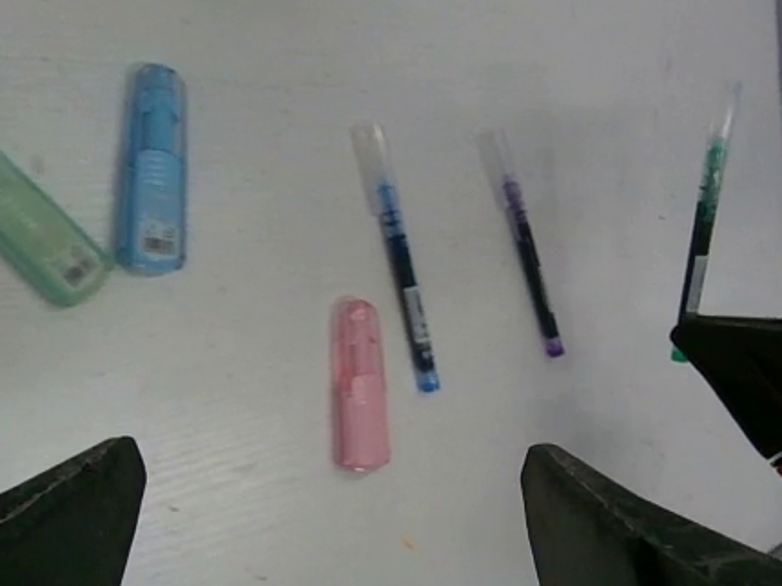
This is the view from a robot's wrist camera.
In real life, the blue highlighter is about 8.5 cm long.
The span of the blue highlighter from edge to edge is 2.5 cm.
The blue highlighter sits 28.7 cm from the camera.
